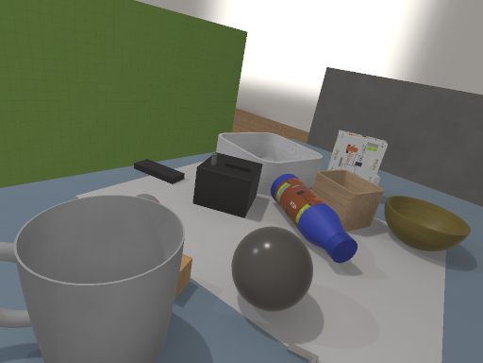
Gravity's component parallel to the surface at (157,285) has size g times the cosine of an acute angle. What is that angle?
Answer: about 1 deg
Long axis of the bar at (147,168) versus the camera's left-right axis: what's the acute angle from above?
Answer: about 28 deg
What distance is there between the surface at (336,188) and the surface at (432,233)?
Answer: about 11.8 centimetres
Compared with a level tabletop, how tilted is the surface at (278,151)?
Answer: about 90 deg
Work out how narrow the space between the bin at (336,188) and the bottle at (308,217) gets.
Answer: about 1.2 centimetres
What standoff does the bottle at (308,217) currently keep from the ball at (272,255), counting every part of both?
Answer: about 5.2 centimetres
